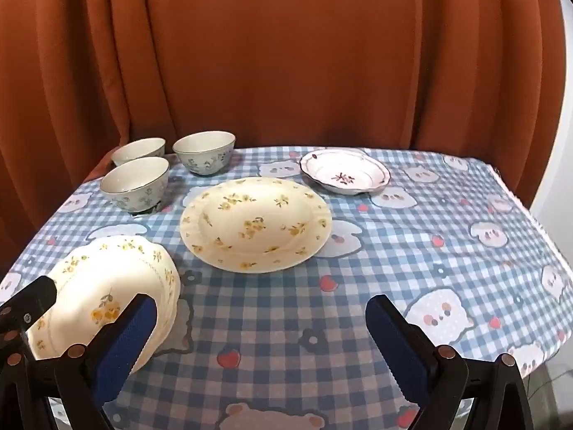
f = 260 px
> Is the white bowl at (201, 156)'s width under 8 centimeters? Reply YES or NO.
NO
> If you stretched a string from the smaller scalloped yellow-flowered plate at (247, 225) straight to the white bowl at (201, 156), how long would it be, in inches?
6.6 inches
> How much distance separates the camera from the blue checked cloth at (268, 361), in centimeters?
21.6 centimeters
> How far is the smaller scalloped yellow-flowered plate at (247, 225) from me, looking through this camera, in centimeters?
36.4 centimeters
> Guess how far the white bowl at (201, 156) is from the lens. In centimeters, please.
43.7 centimeters
